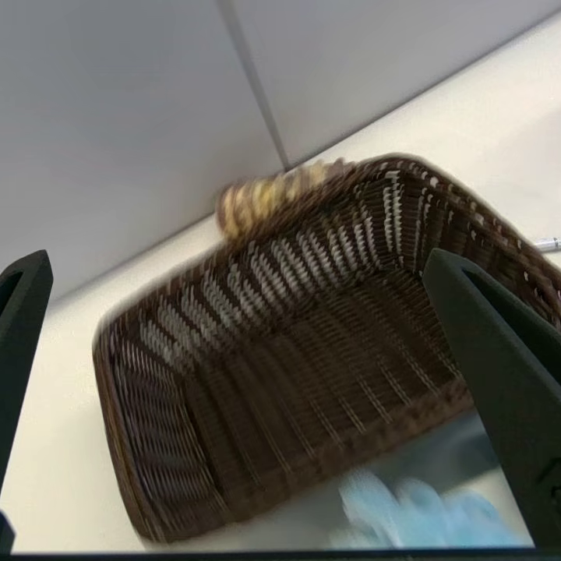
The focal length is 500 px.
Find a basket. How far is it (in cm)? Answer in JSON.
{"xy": [247, 269], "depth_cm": 42.7}
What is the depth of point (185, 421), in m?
0.430
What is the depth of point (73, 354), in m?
0.544
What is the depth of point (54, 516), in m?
0.451
